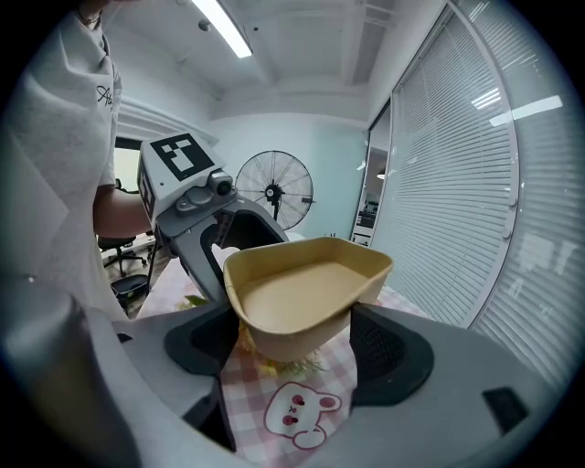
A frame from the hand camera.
Which is the closer of the two, point (297, 226) or the fan at (273, 192)? Tell me briefly. Write 'N/A' for anything that's not in the picture.
The fan at (273, 192) is in front.
